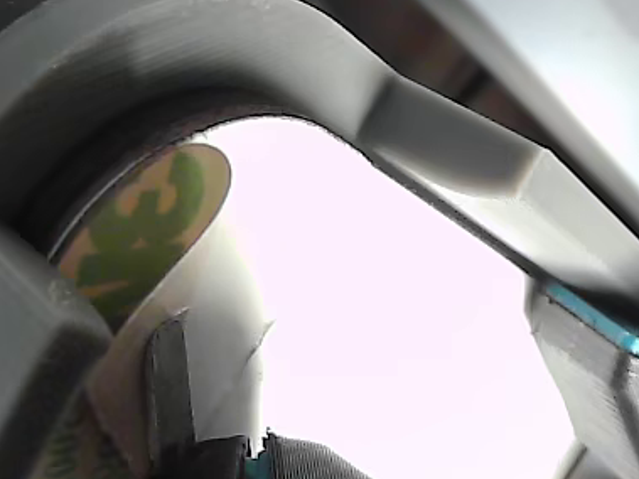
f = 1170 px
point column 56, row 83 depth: 10.1 centimetres.
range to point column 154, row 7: 10.5 centimetres.
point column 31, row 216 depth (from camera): 10.4 centimetres.
